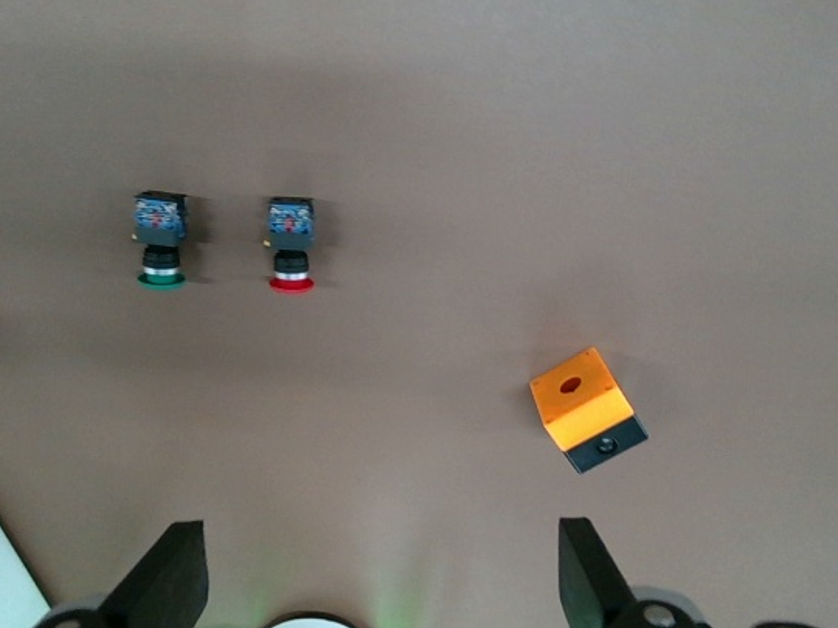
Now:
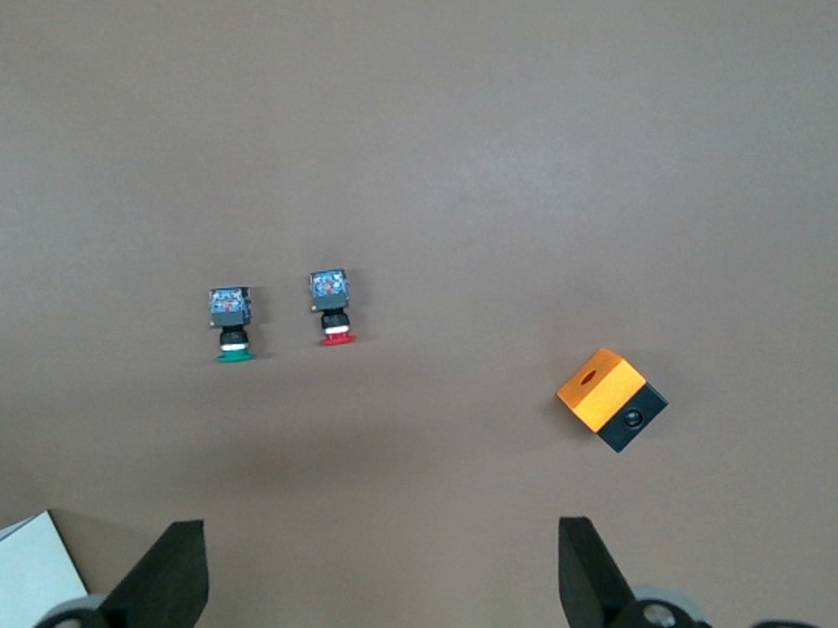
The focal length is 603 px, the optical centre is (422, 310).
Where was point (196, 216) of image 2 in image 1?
[123, 88]
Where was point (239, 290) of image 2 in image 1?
[174, 202]
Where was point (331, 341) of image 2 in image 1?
[283, 285]
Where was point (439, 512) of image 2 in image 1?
[375, 471]
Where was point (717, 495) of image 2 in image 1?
[661, 502]
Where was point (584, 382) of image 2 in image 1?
[564, 389]
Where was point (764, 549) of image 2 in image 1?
[686, 552]
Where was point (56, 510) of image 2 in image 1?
out of view
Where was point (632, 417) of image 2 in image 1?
[606, 443]
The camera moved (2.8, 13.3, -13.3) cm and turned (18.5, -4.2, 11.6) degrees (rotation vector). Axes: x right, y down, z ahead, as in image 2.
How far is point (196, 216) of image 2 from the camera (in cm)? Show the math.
Same point in image 1: (123, 88)
Lens distortion: small
With the camera's turn undone = (123, 88) rotated by (-18.5, 4.2, -11.6) degrees = (172, 349)
Disparity in y = 349 - 216 = 133 px
Pixels from centre = 349 - 310 = 39 px
Depth = (focal length · move down - pixels from centre · move ahead) / disparity = (603 · 13.3 - 39 · (-13.3)) / 133 = (8019.9 - (-518.7)) / 133 = 8538.6 / 133 = 64.2 cm
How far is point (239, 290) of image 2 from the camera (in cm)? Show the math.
Same point in image 1: (174, 202)
Lens distortion: small
With the camera's turn undone = (174, 202) rotated by (-18.5, 4.2, -11.6) degrees = (226, 444)
Disparity in y = 444 - 290 = 154 px
Pixels from centre = 444 - 310 = 134 px
Depth = (focal length · move down - pixels from centre · move ahead) / disparity = (603 · 13.3 - 134 · (-13.3)) / 154 = (8019.9 - (-1782.2)) / 154 = 9802.1 / 154 = 63.7 cm
